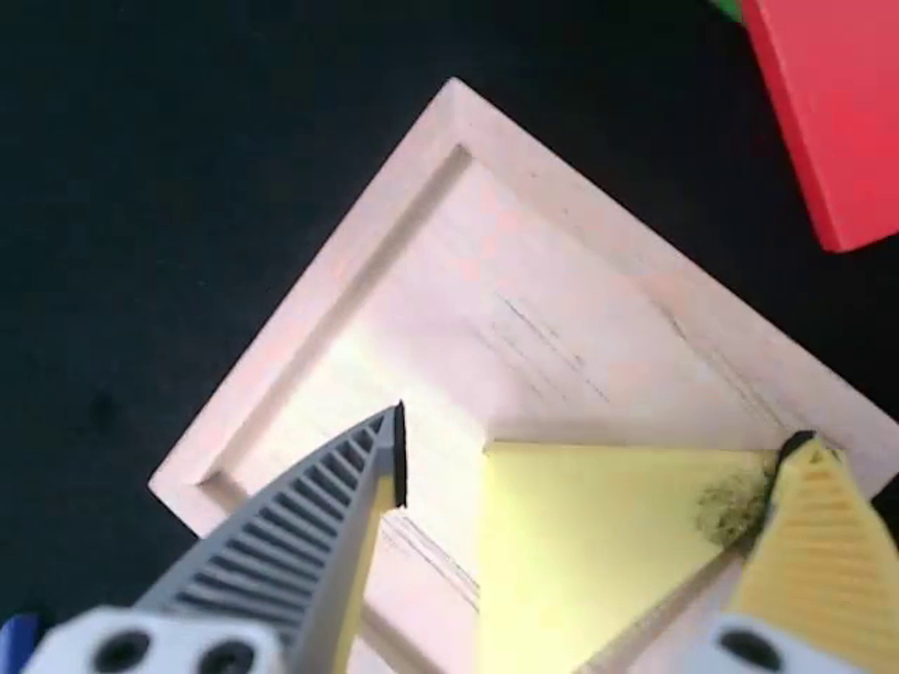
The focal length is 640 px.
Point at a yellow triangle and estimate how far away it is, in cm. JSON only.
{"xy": [594, 532], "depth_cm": 13.6}
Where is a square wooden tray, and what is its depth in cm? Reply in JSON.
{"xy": [485, 291], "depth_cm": 14.2}
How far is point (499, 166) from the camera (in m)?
0.138
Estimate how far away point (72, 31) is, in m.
0.160
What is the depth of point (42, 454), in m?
0.169
